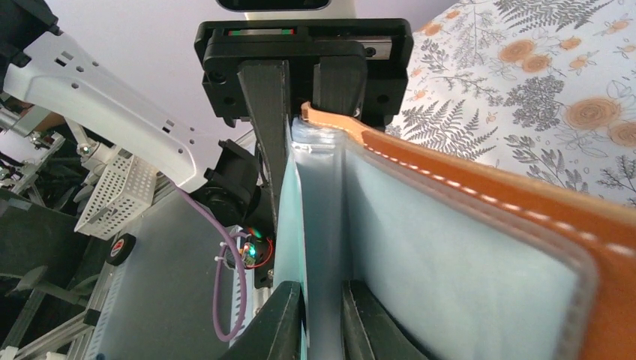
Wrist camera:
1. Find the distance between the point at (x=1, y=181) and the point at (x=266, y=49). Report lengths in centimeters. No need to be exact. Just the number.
412
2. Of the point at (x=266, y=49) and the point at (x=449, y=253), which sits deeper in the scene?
point at (x=266, y=49)
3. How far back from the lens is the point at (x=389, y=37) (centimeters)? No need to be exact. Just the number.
15
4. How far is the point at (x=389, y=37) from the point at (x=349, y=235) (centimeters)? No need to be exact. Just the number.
10
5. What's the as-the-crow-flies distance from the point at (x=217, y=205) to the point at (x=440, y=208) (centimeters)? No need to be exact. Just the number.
36
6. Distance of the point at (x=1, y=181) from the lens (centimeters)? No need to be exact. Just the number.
300
